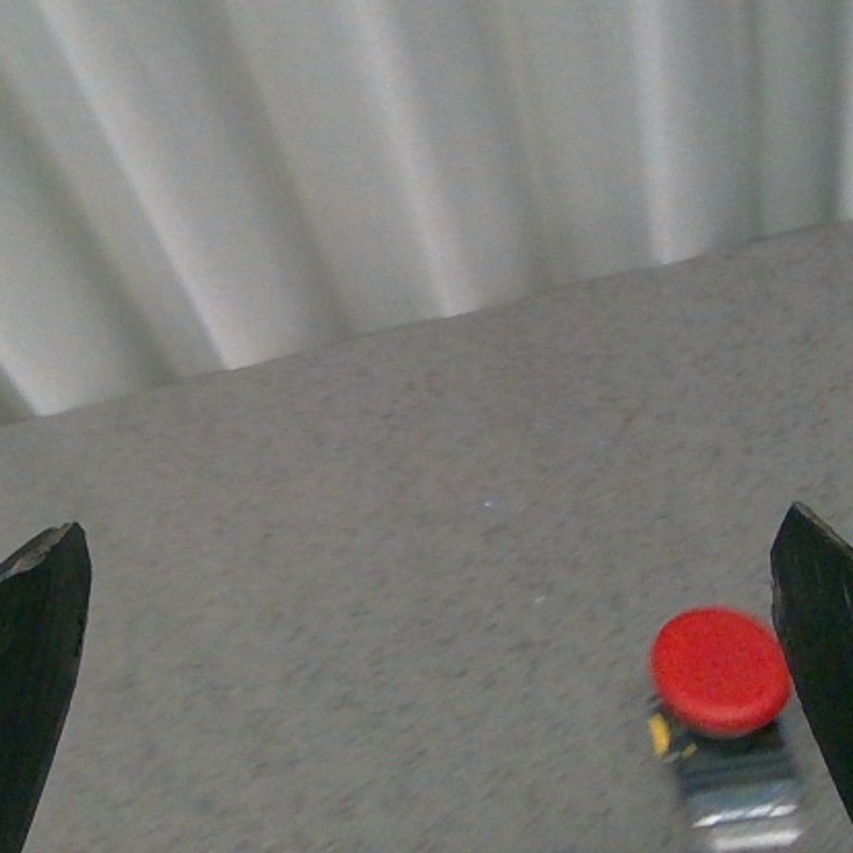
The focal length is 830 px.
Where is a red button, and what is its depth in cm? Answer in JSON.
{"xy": [723, 672], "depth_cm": 24.2}
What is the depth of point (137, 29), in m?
0.47
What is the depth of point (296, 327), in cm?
59.5
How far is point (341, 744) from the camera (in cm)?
34.6
